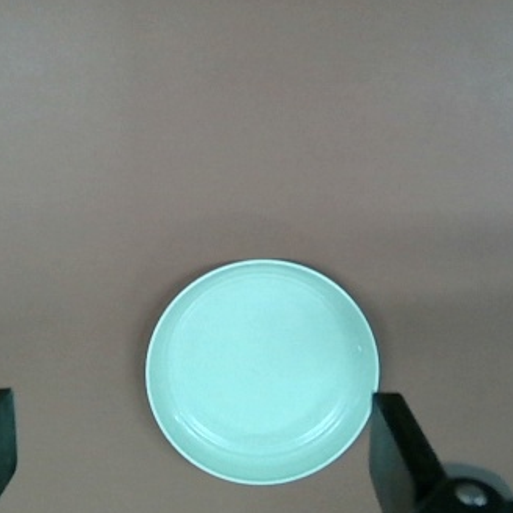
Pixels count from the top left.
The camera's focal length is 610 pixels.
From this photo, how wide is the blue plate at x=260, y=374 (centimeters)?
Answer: For the blue plate at x=260, y=374, the width is 19.8 centimeters.
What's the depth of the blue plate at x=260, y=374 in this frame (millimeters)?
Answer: The blue plate at x=260, y=374 is at a depth of 535 millimeters.
